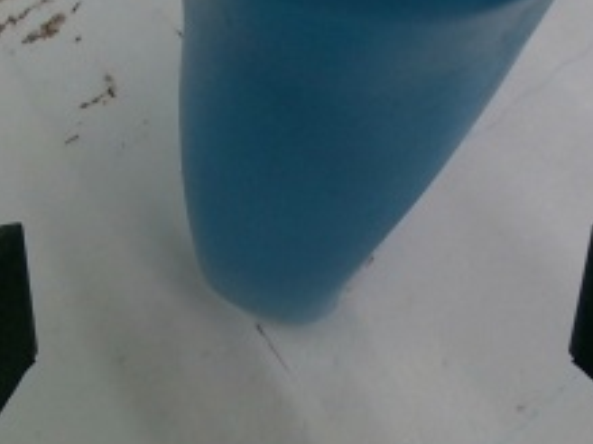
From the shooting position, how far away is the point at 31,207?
6.83 inches

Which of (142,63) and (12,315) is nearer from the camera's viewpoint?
(12,315)

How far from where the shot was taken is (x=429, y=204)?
7.27 inches

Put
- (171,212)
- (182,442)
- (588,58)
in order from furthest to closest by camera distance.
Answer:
1. (588,58)
2. (171,212)
3. (182,442)

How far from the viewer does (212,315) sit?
168 millimetres

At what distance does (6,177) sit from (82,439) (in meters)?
0.08

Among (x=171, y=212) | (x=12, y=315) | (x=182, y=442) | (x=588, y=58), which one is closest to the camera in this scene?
(x=12, y=315)

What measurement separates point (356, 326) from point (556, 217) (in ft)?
0.23

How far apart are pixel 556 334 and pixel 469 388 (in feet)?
0.10

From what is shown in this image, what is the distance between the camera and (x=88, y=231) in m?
0.17

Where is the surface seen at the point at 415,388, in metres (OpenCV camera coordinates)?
(0.033, 0.046, 0.167)

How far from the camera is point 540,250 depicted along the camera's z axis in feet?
0.60

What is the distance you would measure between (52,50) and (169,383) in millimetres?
117

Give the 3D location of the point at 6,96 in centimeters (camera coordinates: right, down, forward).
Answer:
(-9.5, -4.1, 18.4)

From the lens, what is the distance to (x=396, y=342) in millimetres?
170

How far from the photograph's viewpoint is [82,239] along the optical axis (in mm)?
172

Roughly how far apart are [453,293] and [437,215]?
0.02 metres

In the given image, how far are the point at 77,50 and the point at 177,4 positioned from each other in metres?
0.04

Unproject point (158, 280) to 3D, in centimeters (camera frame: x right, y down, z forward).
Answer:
(-4.1, 1.7, 17.0)

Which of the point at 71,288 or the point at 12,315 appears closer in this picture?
the point at 12,315

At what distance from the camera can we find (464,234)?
0.18m

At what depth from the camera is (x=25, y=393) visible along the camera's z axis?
0.515 feet
